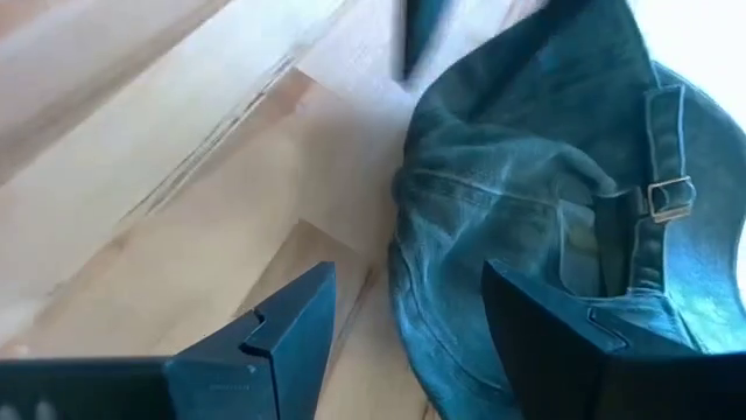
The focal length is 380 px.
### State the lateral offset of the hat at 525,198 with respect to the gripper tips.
5.1 cm right

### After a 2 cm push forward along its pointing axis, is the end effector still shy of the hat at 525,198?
yes

